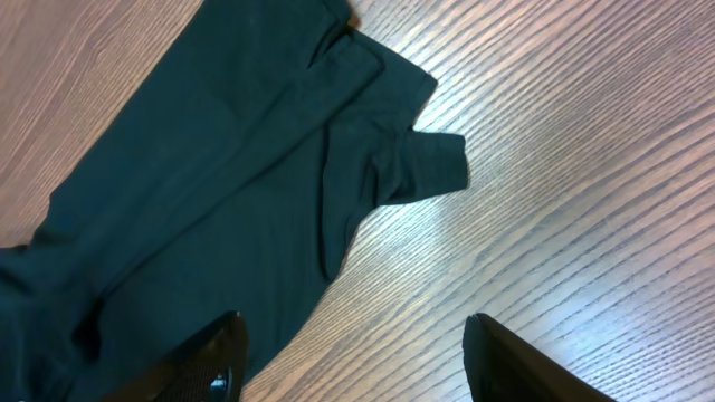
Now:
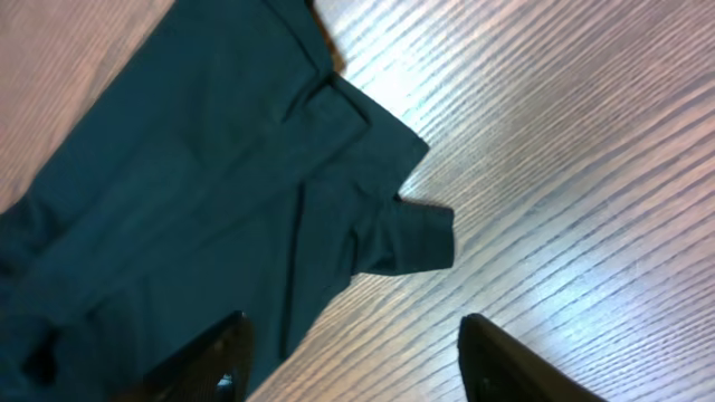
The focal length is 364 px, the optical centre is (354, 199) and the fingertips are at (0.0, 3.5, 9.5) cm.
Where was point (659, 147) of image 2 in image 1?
[650, 173]
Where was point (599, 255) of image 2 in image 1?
[600, 268]
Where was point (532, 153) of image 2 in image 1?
[537, 176]
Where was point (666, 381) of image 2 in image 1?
[667, 391]
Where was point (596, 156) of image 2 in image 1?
[594, 180]
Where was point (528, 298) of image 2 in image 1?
[536, 307]
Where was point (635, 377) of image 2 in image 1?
[638, 387]
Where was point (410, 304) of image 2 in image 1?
[427, 310]
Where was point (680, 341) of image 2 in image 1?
[679, 352]
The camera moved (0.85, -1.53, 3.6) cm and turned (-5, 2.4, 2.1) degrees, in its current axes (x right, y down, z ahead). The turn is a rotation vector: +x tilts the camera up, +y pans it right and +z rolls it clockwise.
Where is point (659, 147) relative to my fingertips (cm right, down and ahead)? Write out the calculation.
Match in image 1: (650, 173)
Lens distortion: small
Without the rotation = (650, 173) rotated by (5, -2.4, -2.1) degrees = (627, 132)
Disparity in x = 627 - 659 = -32 px
Pixels from centre = 627 - 354 = 273 px
Depth = (focal length * move right - pixels from centre * move ahead) / disparity = (364 * 0.85 - 273 * 3.6) / (-32) = (309.4 - 982.8) / (-32) = -673.4 / (-32) = 21.0 cm
Right of the camera: about 17.9 cm
Down from the camera: about -3.0 cm
From the fingertips = (right, down, depth) - fingertips = (17.9, -3.0, 21.0) - (0.0, 3.5, 9.5) = (17.9, -6.5, 11.5) cm
If I closed now, would that point be between the fingertips? no
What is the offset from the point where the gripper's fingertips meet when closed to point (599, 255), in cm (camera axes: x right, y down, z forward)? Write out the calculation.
Match in image 1: (600, 268)
Lens distortion: small
Without the rotation = (600, 268) rotated by (5, -2.4, -2.1) degrees = (577, 226)
Disparity in y = 226 - 255 = -29 px
Pixels from centre = 226 - 199 = 27 px
Depth = (focal length * move down - pixels from centre * move ahead) / disparity = (364 * (-1.53) - 27 * 3.6) / (-29) = (-556.92 - 97.2) / (-29) = -654.12 / (-29) = 22.6 cm
Right of the camera: about 15.4 cm
Down from the camera: about 3.5 cm
From the fingertips = (right, down, depth) - fingertips = (15.4, 3.5, 22.6) - (0.0, 3.5, 9.5) = (15.4, 0.0, 13.1) cm
If I closed now, would that point be between the fingertips? no
